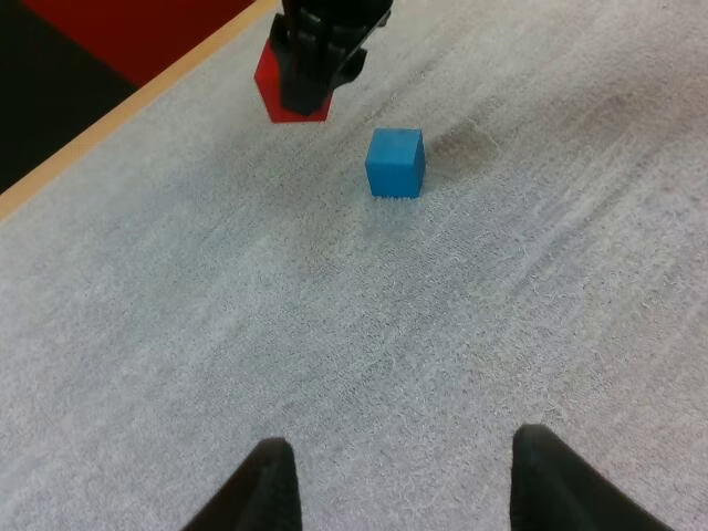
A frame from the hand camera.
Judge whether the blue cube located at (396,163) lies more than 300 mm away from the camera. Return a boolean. True
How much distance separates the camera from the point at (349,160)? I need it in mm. 579
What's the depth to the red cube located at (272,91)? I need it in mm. 388
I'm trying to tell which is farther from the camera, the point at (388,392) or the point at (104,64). point at (104,64)
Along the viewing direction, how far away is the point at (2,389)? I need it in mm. 503
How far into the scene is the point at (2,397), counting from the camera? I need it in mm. 499
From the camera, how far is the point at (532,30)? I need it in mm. 636
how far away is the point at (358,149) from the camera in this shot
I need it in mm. 585
